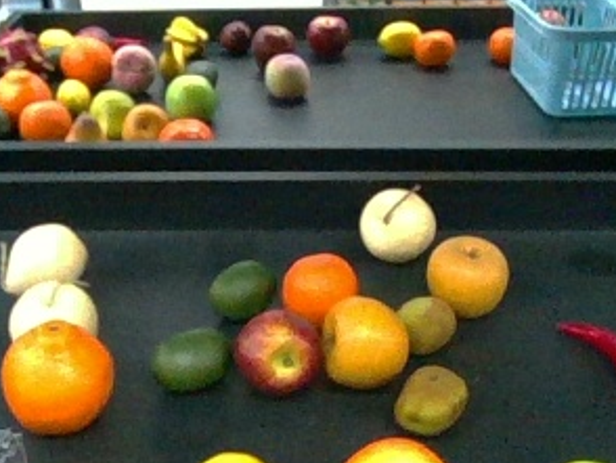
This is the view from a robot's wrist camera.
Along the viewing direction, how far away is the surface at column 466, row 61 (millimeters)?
1652 mm
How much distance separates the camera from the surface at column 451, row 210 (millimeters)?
1048 mm
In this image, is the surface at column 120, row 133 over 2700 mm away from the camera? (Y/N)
N
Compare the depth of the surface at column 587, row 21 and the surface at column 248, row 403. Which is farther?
the surface at column 587, row 21
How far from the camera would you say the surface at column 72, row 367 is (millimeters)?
690 mm
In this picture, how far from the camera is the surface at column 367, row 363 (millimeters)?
744 mm
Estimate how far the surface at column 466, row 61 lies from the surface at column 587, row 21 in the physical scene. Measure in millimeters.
231 mm
